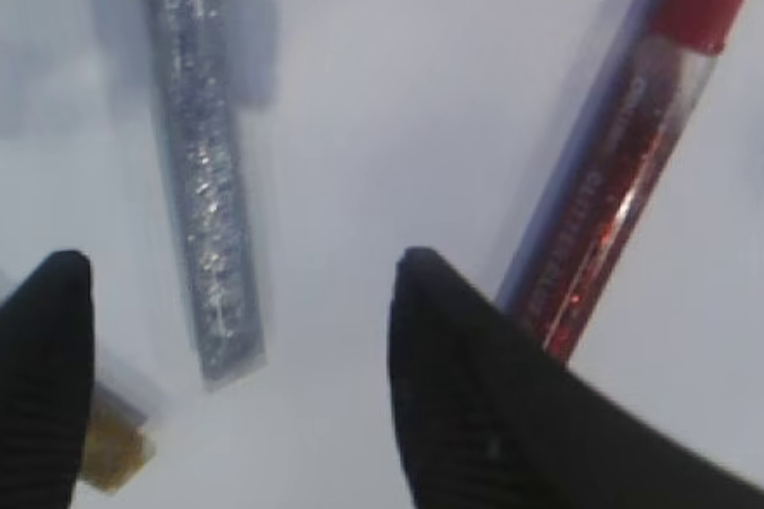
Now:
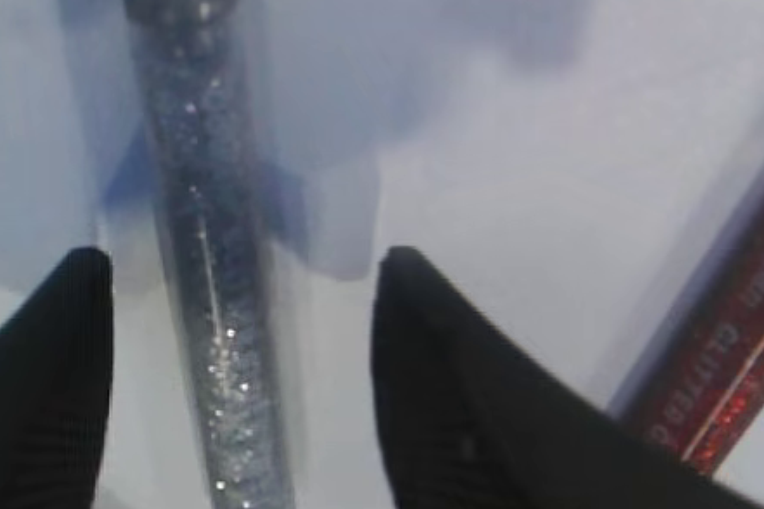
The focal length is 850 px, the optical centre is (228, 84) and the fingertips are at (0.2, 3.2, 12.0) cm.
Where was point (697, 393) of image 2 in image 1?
[575, 231]
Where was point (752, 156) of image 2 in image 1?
[604, 33]
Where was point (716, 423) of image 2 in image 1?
[592, 254]
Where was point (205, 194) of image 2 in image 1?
[189, 56]
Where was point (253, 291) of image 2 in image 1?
[227, 140]
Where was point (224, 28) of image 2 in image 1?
out of view
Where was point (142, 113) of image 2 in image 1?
out of view
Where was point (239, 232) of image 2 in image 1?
[215, 85]
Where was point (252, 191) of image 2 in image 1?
[224, 51]
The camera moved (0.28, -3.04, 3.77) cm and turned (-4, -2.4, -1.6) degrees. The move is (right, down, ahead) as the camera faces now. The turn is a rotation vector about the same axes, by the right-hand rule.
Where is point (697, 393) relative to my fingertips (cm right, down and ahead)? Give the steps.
Match in image 1: (575, 231)
Lens distortion: small
Corrected for the turn = (575, 231) rotated by (4, 2.4, 1.6) degrees = (610, 183)
Shift in y = 183 - 393 = -210 px
Pixels from centre = 183 - 84 = 99 px
Depth = (focal length · move down - pixels from centre · move ahead) / shift = (850 · (-3.04) - 99 · 3.77) / (-210) = (-2584 - 373.23) / (-210) = -2957.23 / (-210) = 14.1 cm
Right of the camera ≈ 7.7 cm
Down from the camera ≈ 5.0 cm
From the fingertips = (right, down, depth) - fingertips = (7.7, 5.0, 14.1) - (0.2, 3.2, 12.0) = (7.5, 1.8, 2.1) cm
Between the fingers? no
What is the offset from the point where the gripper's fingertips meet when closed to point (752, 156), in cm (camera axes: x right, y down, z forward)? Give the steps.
Match in image 1: (604, 33)
Lens distortion: small
Corrected for the turn = (604, 33) rotated by (4, 2.4, 1.6) degrees = (652, -17)
Shift in y = -17 - 156 = -173 px
Pixels from centre = -17 - 84 = -101 px
Depth = (focal length · move down - pixels from centre · move ahead) / shift = (850 · (-3.04) - (-101) · 3.77) / (-173) = (-2584 - (-380.77)) / (-173) = -2203.23 / (-173) = 12.7 cm
Right of the camera = (x - centre x) · depth / focal length = (752 - 228) · 12.7 / 850 = 7.8 cm
Down from the camera = (y - centre y) · depth / focal length = (156 - 84) · 12.7 / 850 = 1.1 cm
From the fingertips = (right, down, depth) - fingertips = (7.8, 1.1, 12.7) - (0.2, 3.2, 12.0) = (7.6, -2.1, 0.7) cm
Between the fingers? no
